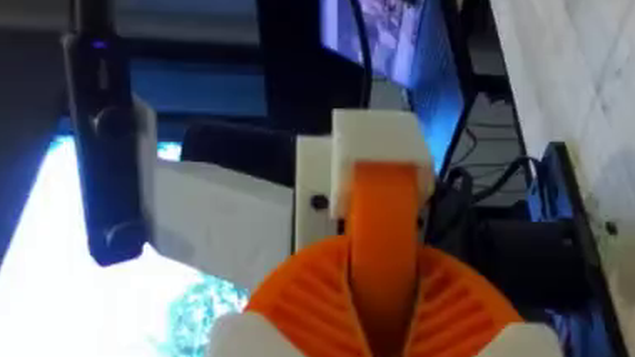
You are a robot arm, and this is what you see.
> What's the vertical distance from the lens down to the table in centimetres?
18.0 cm.
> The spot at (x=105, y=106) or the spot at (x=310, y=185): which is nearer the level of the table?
The spot at (x=310, y=185).
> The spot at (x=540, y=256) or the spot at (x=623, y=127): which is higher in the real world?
The spot at (x=540, y=256).
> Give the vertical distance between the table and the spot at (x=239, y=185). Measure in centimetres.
22.8 cm.
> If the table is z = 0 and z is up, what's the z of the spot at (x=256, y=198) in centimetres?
21.9 cm.
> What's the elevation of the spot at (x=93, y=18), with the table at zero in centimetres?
29.5 cm.
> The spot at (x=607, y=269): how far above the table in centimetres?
0.0 cm.
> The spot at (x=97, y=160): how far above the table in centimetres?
29.9 cm.
